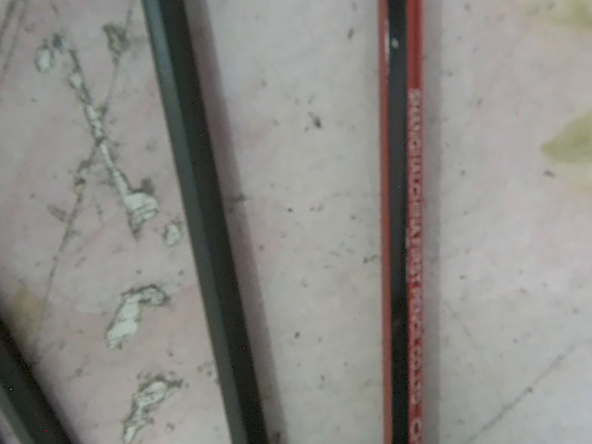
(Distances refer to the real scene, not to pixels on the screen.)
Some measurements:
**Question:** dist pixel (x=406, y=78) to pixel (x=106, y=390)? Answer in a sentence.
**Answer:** Pixel (x=106, y=390) lies at a distance from pixel (x=406, y=78) of about 9.1 centimeters.

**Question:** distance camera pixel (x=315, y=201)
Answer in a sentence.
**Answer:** The camera sees pixel (x=315, y=201) at a depth of 9.4 centimeters.

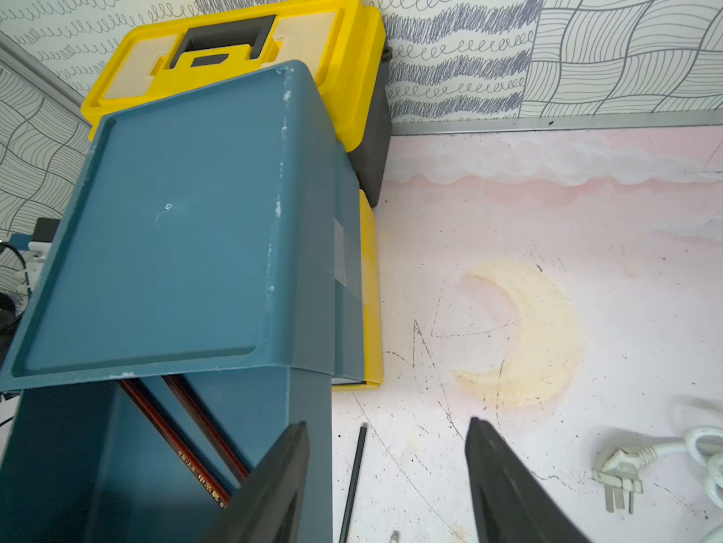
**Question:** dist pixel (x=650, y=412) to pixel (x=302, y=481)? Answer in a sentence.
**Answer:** Pixel (x=302, y=481) lies at a distance from pixel (x=650, y=412) of about 34.4 centimeters.

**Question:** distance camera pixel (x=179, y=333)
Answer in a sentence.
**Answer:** The camera sees pixel (x=179, y=333) at a depth of 17.3 centimeters.

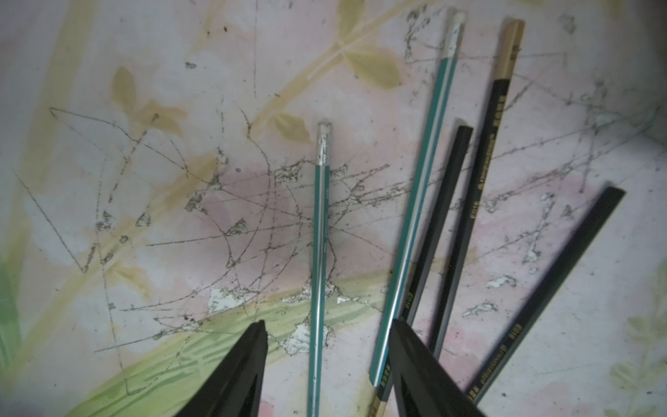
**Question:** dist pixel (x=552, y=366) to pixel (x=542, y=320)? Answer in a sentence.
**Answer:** Pixel (x=542, y=320) lies at a distance from pixel (x=552, y=366) of about 3.3 centimeters.

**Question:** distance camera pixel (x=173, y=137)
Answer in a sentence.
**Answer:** The camera sees pixel (x=173, y=137) at a depth of 11.5 centimeters.

